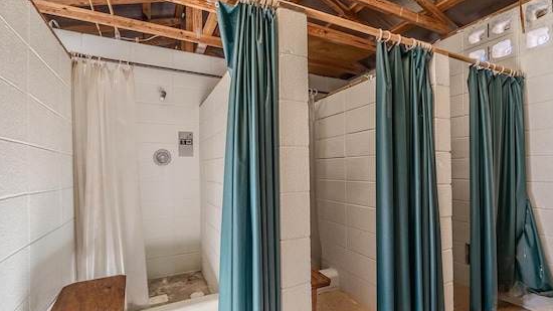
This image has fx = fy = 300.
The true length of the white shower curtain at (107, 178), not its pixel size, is 1.66 meters.
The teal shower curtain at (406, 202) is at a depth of 1.52 meters.
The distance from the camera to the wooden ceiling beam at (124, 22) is 1.99 meters.
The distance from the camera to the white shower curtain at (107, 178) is 1.97 meters.
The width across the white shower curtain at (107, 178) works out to 0.42 meters.
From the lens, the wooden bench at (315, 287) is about 1.50 meters away.
